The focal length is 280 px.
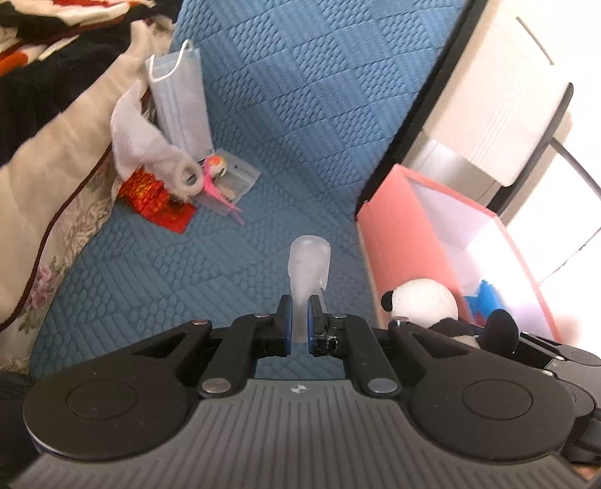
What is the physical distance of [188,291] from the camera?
0.27m

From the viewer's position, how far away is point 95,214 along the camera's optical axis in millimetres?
260

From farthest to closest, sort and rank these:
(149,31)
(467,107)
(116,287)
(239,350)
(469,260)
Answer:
1. (469,260)
2. (467,107)
3. (149,31)
4. (116,287)
5. (239,350)

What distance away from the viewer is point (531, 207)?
0.53 m

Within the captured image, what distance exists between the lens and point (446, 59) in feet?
1.01

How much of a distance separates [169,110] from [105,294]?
0.793 ft

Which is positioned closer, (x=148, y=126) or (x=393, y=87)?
(x=148, y=126)

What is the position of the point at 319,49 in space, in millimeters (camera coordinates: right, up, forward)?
(24, 245, 311)

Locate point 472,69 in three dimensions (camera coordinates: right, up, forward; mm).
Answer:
(264, 258, 319)

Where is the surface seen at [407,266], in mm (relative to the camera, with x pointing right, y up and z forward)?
(133, -38, 334)

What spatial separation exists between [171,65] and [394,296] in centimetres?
34.0

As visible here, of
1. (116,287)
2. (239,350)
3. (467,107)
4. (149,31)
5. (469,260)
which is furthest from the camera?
(469,260)

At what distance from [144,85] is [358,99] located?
28.8cm

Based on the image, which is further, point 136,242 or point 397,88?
point 397,88

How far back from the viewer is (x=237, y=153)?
416 mm

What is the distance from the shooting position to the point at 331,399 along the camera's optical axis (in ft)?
0.18

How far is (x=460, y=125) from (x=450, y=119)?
0.083 ft

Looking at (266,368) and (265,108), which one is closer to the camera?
(266,368)

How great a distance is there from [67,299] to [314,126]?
38.5 centimetres

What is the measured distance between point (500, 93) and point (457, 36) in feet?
0.45

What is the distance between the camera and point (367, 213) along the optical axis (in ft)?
1.47

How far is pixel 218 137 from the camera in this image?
0.40 m

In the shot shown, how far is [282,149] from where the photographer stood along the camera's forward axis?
423 millimetres
